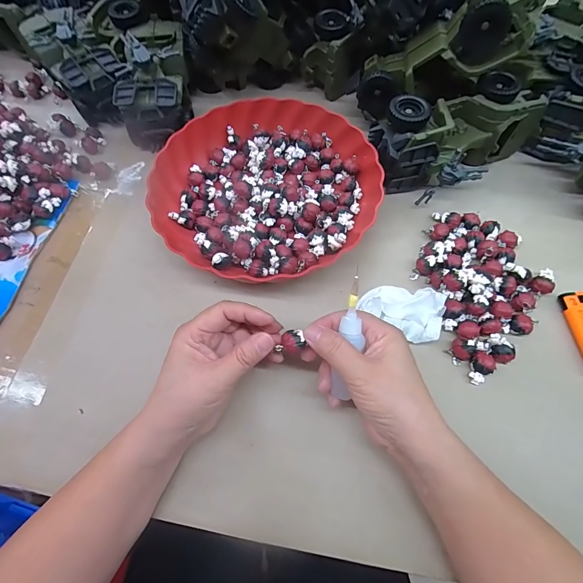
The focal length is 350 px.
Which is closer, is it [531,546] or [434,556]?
[531,546]

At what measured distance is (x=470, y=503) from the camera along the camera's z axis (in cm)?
22.7

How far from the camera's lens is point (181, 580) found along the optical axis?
37.1 centimetres

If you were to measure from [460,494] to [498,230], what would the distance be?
271mm

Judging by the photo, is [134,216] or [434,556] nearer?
[434,556]

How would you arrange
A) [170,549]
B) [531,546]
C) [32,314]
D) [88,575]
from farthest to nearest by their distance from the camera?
1. [170,549]
2. [32,314]
3. [88,575]
4. [531,546]

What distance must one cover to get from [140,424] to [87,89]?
1.363 ft

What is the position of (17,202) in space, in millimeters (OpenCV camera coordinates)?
(-314, -102, 398)

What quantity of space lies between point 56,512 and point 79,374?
123mm

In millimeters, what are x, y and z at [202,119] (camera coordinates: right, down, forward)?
(-107, -206, 416)

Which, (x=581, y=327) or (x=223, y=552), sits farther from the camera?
(x=223, y=552)

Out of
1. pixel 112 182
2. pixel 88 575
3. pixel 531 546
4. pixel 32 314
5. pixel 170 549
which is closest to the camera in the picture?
pixel 531 546

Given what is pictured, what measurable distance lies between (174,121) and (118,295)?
0.726ft

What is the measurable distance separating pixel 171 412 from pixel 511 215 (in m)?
0.41

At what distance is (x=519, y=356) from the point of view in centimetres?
32.7

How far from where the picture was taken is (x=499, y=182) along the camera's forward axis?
42.1cm

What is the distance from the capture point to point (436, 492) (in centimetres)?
23.7

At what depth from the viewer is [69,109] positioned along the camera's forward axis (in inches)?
20.34

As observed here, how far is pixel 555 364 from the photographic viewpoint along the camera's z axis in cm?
32.4

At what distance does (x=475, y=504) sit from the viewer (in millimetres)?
226

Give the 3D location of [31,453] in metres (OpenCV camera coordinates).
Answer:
(-0.230, 0.143, 0.307)

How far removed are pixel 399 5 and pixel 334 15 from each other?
0.357 ft

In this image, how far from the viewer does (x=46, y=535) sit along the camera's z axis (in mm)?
245
